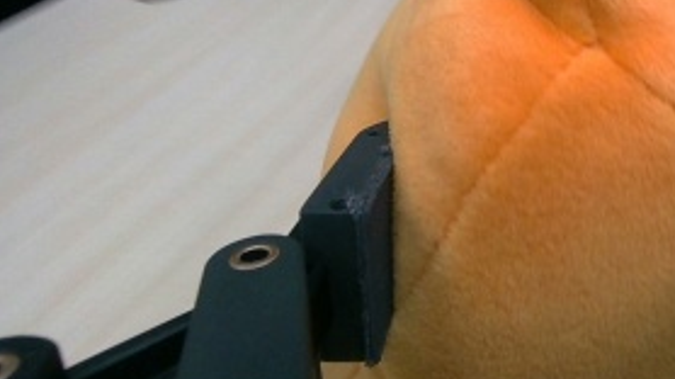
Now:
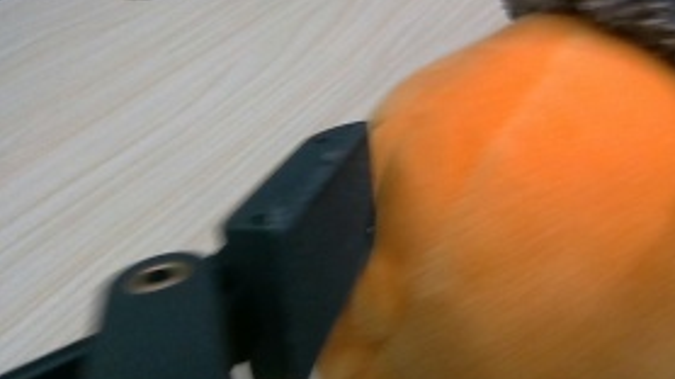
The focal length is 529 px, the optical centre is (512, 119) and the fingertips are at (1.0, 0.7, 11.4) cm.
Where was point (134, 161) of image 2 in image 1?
[155, 157]
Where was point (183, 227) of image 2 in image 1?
[203, 217]
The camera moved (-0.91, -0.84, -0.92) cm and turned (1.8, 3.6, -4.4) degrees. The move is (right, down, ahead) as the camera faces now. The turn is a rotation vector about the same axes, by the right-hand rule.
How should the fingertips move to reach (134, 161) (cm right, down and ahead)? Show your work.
In image 1: (155, 157)
Lens distortion: small
With the camera's turn undone = (155, 157) rotated by (-1.8, -3.6, 4.4) degrees = (101, 146)
Disparity in x = 101 - 134 = -33 px
Pixels from centre = 101 - 512 = -411 px
Depth = (focal length * move right - pixels from centre * move ahead) / disparity = (529 * (-0.91) - (-411) * (-0.92)) / (-33) = (-481.39 - 378.12) / (-33) = -859.51 / (-33) = 26.0 cm
Right of the camera ≈ -18.8 cm
Down from the camera ≈ 2.1 cm
Offset = (right, down, depth) - fingertips = (-18.8, 2.1, 26.0) - (1.0, 0.7, 11.4) = (-19.8, 1.4, 14.6) cm
Would closing now pinch that exact spot? no
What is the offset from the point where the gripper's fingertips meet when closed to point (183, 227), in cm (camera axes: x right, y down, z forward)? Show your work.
In image 1: (203, 217)
Lens distortion: small
With the camera's turn undone = (203, 217) rotated by (-1.8, -3.6, 4.4) degrees = (147, 212)
Disparity in x = 147 - 183 = -36 px
Pixels from centre = 147 - 512 = -365 px
Depth = (focal length * move right - pixels from centre * move ahead) / disparity = (529 * (-0.91) - (-365) * (-0.92)) / (-36) = (-481.39 - 335.8) / (-36) = -817.19 / (-36) = 22.7 cm
Right of the camera ≈ -14.3 cm
Down from the camera ≈ 4.7 cm
Offset = (right, down, depth) - fingertips = (-14.3, 4.7, 22.7) - (1.0, 0.7, 11.4) = (-15.3, 4.0, 11.3) cm
Would closing now pinch that exact spot? no
